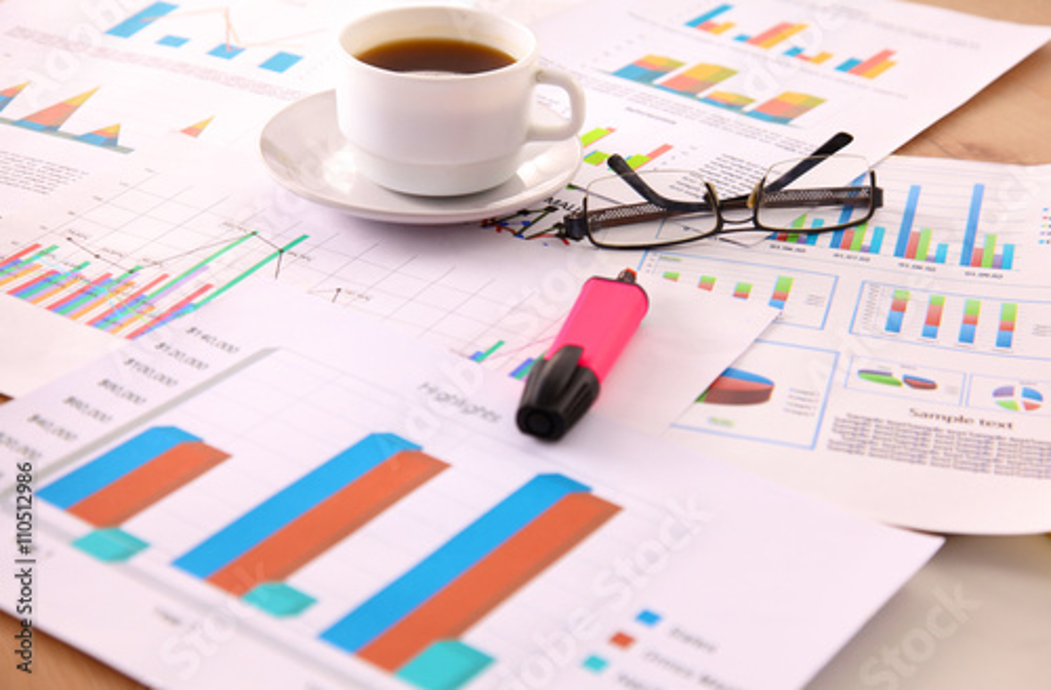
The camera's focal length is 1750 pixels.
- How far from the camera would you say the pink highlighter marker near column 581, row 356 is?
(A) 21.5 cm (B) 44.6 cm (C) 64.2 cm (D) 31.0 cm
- (C) 64.2 cm
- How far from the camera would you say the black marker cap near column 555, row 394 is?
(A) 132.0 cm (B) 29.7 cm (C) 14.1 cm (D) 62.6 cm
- (D) 62.6 cm
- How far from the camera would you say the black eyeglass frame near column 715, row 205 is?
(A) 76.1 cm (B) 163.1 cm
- (A) 76.1 cm
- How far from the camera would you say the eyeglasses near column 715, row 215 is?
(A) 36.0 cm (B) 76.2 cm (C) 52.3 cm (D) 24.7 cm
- (B) 76.2 cm
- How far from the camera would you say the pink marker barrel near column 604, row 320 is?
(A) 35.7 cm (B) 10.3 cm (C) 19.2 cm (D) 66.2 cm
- (D) 66.2 cm
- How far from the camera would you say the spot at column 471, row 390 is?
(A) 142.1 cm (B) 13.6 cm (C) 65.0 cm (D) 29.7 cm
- (C) 65.0 cm
